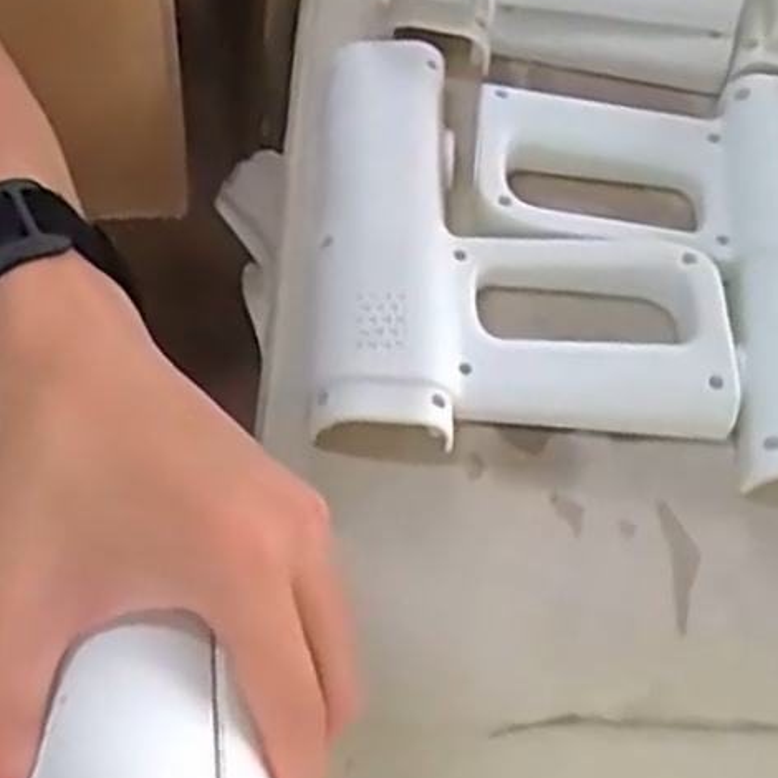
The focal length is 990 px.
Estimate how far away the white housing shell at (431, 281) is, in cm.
45.3
